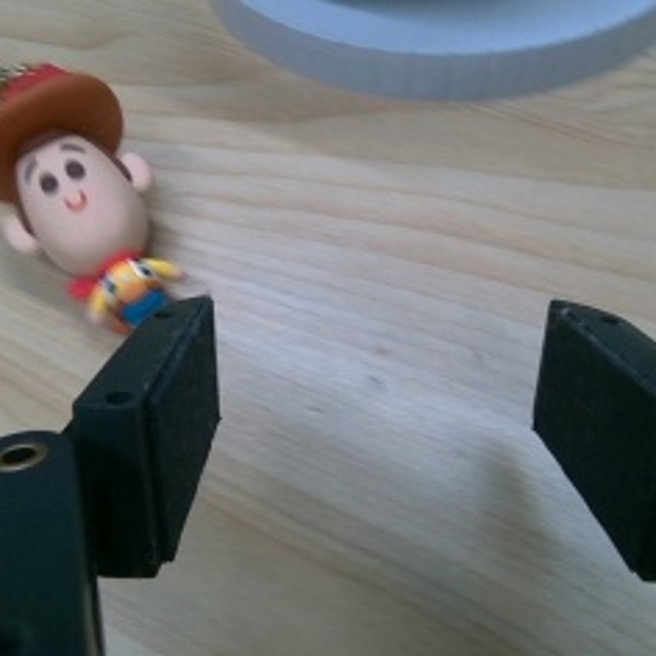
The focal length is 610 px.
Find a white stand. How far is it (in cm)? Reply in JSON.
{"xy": [401, 43], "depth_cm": 16.3}
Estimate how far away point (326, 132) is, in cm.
16.7
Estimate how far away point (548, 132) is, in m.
0.16
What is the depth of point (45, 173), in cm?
12.9
